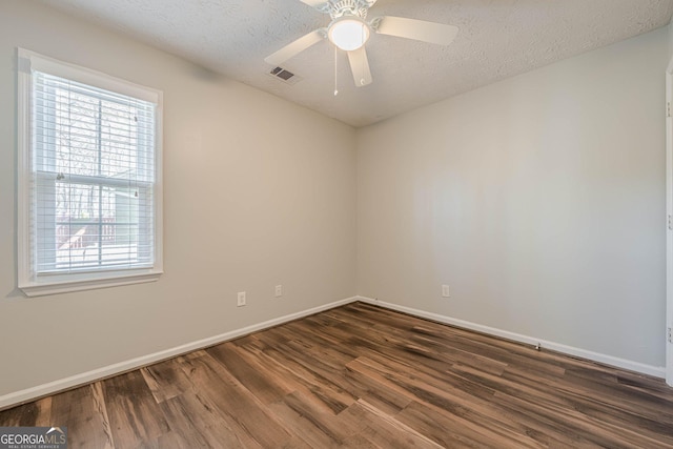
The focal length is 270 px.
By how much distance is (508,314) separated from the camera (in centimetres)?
262

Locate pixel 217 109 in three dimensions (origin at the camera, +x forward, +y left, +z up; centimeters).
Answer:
(254, 112, 107)

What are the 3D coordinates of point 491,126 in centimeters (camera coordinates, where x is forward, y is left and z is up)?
(273, -156, 99)

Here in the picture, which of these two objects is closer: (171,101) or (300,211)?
(171,101)

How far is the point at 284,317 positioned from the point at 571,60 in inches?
142

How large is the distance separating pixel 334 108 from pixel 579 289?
118 inches

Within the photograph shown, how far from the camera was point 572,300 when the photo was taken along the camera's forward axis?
229cm

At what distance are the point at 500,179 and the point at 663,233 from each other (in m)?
1.16

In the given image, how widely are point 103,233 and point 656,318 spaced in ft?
13.3

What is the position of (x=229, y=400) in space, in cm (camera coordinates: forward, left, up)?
(171, 67, -111)

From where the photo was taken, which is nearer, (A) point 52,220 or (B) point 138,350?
(A) point 52,220

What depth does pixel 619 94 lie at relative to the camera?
6.88 ft

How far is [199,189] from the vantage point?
7.98 ft

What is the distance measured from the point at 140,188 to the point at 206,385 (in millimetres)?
1551

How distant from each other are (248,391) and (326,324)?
1.30 metres

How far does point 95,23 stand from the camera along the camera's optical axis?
6.24 feet

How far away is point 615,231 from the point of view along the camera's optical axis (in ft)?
6.93

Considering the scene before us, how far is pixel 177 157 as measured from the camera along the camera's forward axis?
2301 millimetres

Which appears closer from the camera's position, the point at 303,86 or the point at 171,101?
the point at 171,101

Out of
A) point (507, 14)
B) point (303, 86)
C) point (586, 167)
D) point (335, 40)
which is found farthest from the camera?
point (303, 86)

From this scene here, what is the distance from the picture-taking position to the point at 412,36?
1.60 m

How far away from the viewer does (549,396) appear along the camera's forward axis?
1.74m

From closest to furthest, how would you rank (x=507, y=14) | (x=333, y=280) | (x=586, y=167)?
(x=507, y=14)
(x=586, y=167)
(x=333, y=280)
